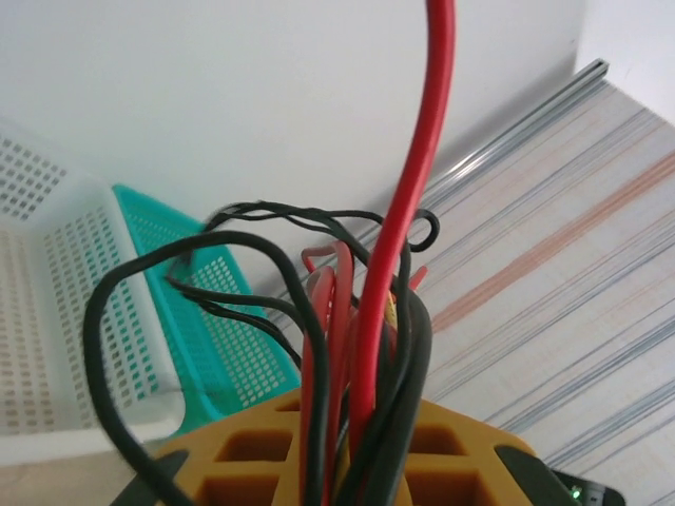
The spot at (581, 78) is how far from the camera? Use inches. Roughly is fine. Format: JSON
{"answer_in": 35}
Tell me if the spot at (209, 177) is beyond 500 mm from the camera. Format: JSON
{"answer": true}
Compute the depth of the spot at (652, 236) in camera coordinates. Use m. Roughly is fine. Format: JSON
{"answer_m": 0.74}
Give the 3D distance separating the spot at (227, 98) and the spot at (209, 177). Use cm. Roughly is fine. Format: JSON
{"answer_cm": 15}
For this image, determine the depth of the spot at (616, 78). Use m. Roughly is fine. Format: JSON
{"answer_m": 1.00}
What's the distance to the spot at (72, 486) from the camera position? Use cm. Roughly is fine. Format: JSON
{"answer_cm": 36}
